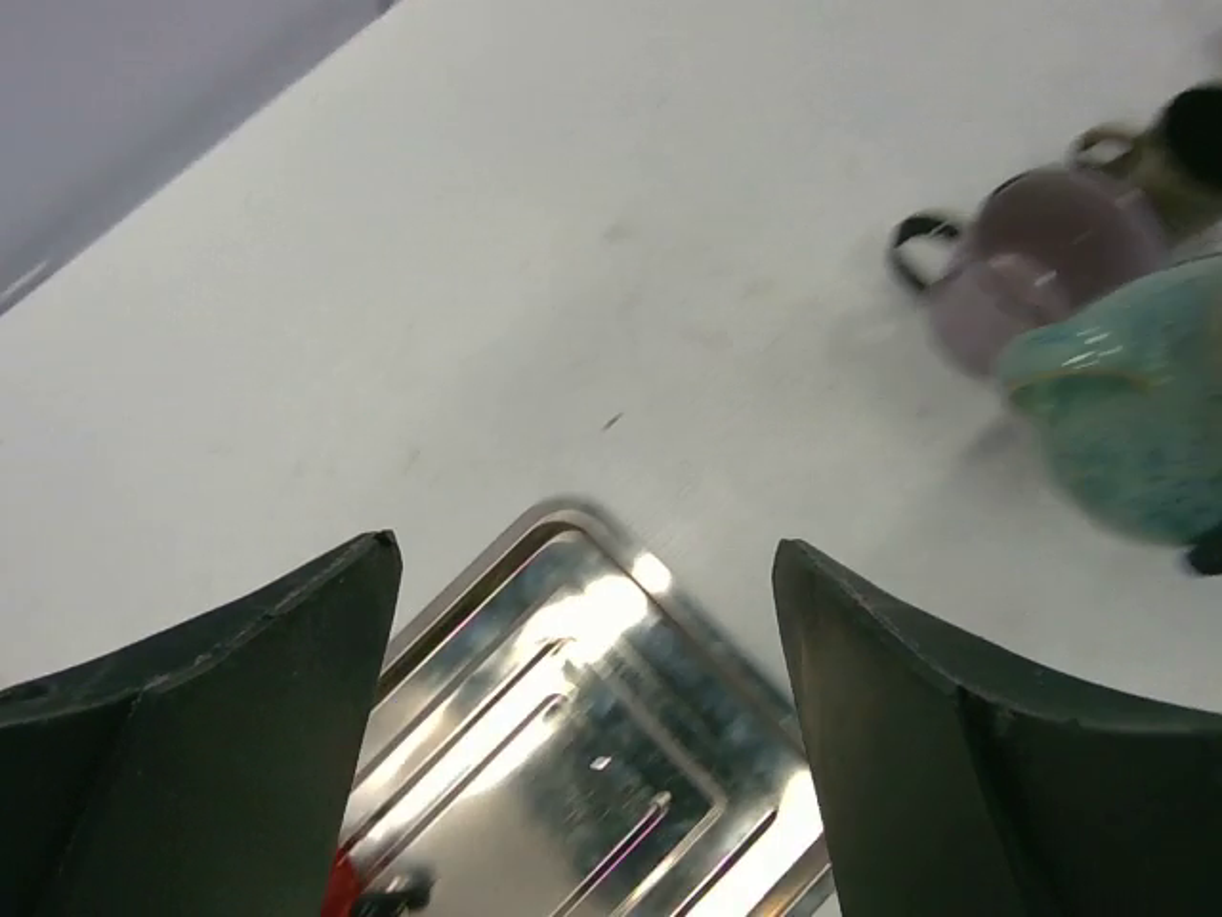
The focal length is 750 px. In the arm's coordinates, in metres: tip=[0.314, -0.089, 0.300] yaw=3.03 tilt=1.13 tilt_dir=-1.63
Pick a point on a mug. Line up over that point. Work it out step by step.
Mug: pixel (1173, 157)
Where the gripper would land: (659, 618)
Error right in the image ≈ 0.266 m
Error up in the image ≈ 0.226 m
Image right, in the arm's axes = (cos(yaw), sin(yaw)) = (cos(3.03), sin(3.03)) = (-0.994, 0.111)
Image up, in the arm's axes = (-sin(yaw), cos(yaw)) = (-0.111, -0.994)
Move = error right × image right + error up × image up = 0.266 × (-0.994, 0.111) + 0.226 × (-0.111, -0.994) = (-0.289, -0.195) m
New position = tip + move = (0.314, -0.089) + (-0.289, -0.195) = (0.025, -0.284) m
Distance to move = √((-0.289)² + (-0.195)²) = 0.349 m
Lined up before moving (within 0.02 m)? 0.349 ≥ 0.02, so no
